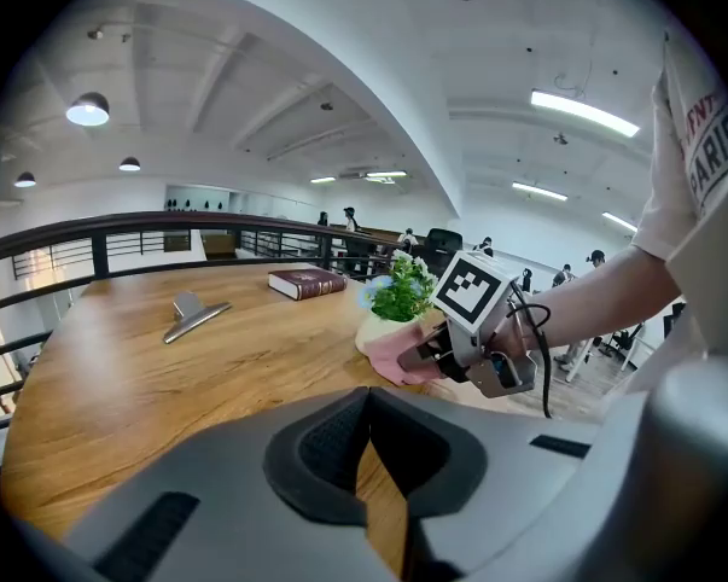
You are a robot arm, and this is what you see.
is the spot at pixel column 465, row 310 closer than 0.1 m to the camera No
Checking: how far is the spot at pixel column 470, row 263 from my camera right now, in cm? 16.8 cm
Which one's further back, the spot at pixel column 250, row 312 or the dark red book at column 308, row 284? The dark red book at column 308, row 284
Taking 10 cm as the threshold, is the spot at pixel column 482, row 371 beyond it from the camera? Yes
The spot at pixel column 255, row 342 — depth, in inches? 10.8 in
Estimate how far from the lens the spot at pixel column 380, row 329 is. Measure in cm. 29.1 cm
